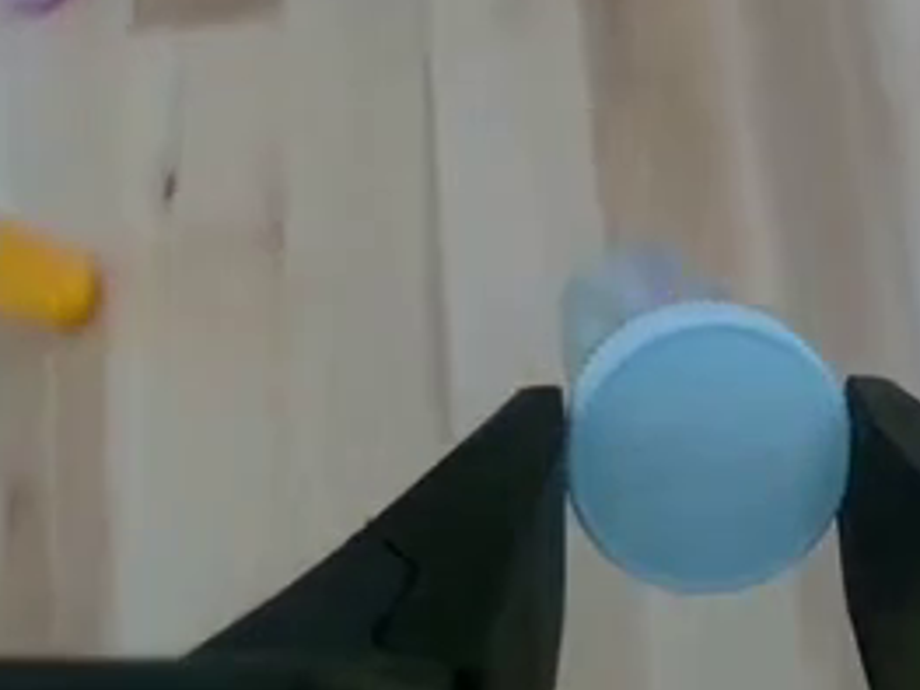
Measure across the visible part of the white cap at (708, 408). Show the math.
Physical span ≈ 2.7 cm
Endpoints: (708, 302), (708, 590)
Apparent span = 590 − 302 = 288 px
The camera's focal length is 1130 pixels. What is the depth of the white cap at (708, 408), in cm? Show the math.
Distance = focal length × physical span / apparent span = 1130 × 2.7 / 288 = 10.6 cm
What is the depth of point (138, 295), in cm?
31.2
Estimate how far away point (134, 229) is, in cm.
31.8
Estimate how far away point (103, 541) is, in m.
0.295
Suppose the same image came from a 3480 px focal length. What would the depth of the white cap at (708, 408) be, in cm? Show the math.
Distance = focal length × physical span / apparent span = 3480 × 2.7 / 288 = 32.6 cm
